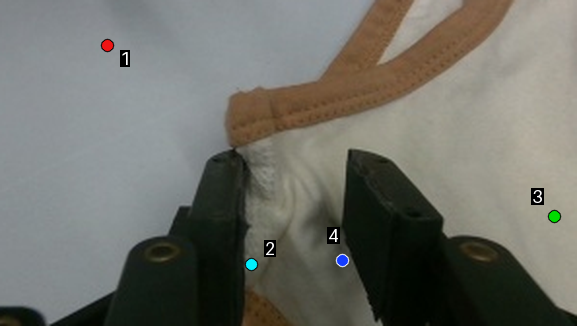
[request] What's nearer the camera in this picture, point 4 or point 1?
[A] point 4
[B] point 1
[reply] A
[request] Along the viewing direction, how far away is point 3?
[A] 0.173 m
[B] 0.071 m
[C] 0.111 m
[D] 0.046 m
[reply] C
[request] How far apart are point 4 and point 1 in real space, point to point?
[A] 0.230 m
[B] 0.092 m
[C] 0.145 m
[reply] B
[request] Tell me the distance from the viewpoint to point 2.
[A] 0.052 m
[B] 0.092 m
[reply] B
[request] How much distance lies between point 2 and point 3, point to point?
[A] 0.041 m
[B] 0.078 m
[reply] B
